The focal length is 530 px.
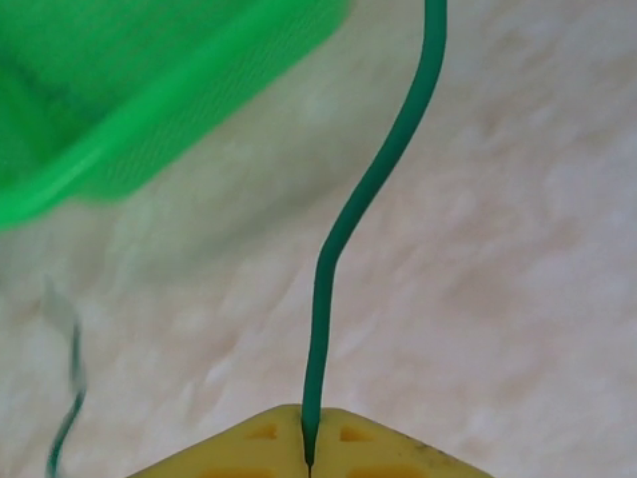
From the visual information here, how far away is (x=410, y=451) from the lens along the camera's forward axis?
7.4 cm

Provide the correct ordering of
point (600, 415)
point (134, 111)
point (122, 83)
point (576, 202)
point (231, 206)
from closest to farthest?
point (134, 111) < point (600, 415) < point (576, 202) < point (231, 206) < point (122, 83)

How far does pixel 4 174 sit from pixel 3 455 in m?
0.152

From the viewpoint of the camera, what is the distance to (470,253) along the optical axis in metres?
0.259

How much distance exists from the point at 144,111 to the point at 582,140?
0.207 meters

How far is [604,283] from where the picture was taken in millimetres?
246

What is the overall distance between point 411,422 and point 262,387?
7.4cm

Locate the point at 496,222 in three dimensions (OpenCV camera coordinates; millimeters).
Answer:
(87, -8, 260)

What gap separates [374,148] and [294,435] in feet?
0.713

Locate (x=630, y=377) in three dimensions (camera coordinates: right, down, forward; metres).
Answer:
(0.139, 0.062, 0.235)

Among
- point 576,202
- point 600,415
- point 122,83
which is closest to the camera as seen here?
point 600,415

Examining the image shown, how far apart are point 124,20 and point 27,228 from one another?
0.461ft

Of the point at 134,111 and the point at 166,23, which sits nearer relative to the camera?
the point at 134,111

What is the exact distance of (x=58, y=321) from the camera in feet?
0.949

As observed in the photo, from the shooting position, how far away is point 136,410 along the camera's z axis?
0.271 m

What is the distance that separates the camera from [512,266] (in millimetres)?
254

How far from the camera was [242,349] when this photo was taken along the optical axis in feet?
0.880

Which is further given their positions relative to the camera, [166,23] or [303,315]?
[166,23]

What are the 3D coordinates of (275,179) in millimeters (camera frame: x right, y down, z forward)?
(-23, -32, 285)

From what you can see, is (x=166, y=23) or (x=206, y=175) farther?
(x=166, y=23)

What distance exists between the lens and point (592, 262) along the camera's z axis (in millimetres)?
249

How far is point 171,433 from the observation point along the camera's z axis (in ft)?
0.870

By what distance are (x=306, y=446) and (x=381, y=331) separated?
0.609 feet
